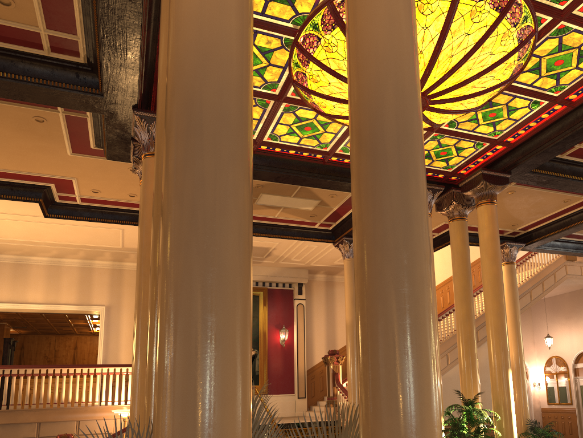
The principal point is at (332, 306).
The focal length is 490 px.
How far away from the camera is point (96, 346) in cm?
1913

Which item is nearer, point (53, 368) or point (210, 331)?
point (210, 331)

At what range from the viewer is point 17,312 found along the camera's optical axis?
46.4 ft

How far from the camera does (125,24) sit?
503 cm

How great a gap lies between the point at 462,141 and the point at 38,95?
6160 millimetres

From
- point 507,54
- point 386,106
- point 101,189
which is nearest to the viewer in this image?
point 386,106

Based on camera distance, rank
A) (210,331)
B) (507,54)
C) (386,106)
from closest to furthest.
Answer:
(210,331) → (386,106) → (507,54)

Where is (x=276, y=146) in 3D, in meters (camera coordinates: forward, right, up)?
(8.07, -0.91, 2.62)

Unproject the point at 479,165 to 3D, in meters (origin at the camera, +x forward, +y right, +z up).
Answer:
(9.10, 2.70, 2.61)

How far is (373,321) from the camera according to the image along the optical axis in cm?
208

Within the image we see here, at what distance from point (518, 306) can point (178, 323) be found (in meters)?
12.3

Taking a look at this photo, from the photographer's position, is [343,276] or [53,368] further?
[343,276]

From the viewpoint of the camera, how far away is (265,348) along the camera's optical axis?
1586 cm

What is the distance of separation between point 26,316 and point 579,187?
14949 millimetres

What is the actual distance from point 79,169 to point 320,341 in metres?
9.88

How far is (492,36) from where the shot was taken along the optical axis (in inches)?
211

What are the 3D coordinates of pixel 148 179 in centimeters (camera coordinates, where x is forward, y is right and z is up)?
(653, -242, 168)

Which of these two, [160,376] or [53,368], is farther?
[53,368]

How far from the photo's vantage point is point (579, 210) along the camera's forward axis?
38.1 ft

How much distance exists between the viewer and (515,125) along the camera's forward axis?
7.79m

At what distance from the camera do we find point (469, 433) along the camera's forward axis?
764cm

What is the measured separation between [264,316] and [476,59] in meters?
11.5

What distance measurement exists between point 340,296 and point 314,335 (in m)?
1.73
